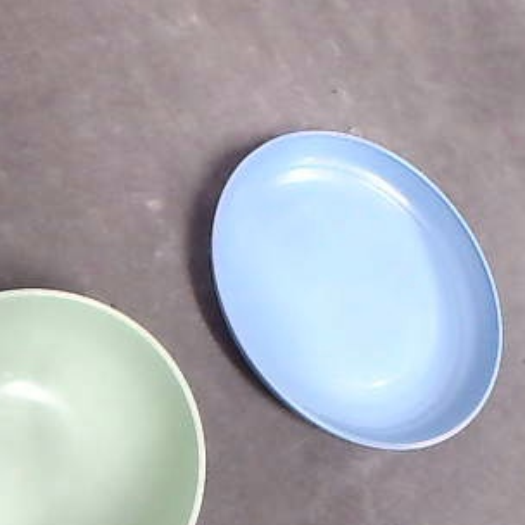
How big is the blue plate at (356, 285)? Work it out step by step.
True span ≈ 19.8 cm
Opposite edges: (260, 146), (451, 434)
Span in the image = √((451 − 260)² + (434 − 146)²) = 346 px
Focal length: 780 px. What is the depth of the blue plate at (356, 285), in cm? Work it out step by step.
Depth = focal length × true span ÷ span in the image = 780 × 19.8 ÷ 346 = 44.6 cm
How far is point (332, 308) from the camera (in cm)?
46.5
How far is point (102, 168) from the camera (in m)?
0.437
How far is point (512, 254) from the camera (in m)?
0.569
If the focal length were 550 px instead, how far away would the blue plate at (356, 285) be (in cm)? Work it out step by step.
Depth = focal length × true span ÷ span in the image = 550 × 19.8 ÷ 346 = 31.5 cm
